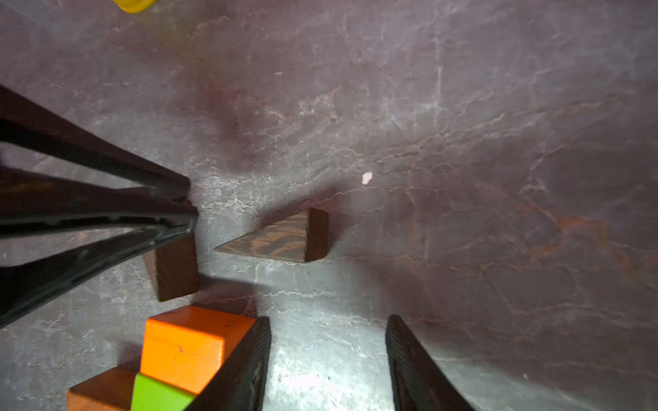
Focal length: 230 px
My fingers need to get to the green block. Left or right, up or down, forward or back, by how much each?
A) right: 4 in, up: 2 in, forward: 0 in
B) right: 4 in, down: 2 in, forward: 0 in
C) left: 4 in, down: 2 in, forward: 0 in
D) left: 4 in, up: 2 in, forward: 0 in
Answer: C
